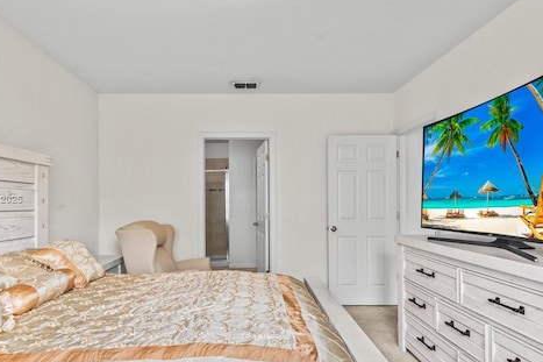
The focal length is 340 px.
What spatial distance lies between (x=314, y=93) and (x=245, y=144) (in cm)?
223

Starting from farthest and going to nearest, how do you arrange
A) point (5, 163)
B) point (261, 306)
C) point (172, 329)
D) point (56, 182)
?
1. point (56, 182)
2. point (5, 163)
3. point (261, 306)
4. point (172, 329)

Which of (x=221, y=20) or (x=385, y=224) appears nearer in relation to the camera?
(x=221, y=20)

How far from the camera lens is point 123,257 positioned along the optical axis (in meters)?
3.01

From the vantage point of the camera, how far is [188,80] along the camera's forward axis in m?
3.51

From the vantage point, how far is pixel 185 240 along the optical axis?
12.6ft

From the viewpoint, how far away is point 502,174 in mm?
2036

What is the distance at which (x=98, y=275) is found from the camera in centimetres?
225

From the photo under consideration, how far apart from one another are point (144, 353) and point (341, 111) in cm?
350

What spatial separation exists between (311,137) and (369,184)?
859 mm

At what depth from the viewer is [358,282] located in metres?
3.91

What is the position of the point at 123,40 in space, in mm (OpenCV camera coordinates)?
(-1163, -1096, 2616)

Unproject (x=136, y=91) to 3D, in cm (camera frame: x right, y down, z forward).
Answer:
(-154, -101, 378)

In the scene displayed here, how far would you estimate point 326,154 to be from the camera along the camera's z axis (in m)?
4.04

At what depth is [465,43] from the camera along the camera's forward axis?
2.87 metres

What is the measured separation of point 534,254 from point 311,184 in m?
2.38

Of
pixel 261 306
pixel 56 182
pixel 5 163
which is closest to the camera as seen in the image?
pixel 261 306

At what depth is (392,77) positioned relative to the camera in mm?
3630

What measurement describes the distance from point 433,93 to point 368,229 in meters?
1.56

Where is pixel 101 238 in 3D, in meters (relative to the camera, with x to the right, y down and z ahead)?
(-2.00, 0.67, 3.77)

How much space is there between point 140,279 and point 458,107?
288 centimetres

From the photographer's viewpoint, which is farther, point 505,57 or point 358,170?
point 358,170
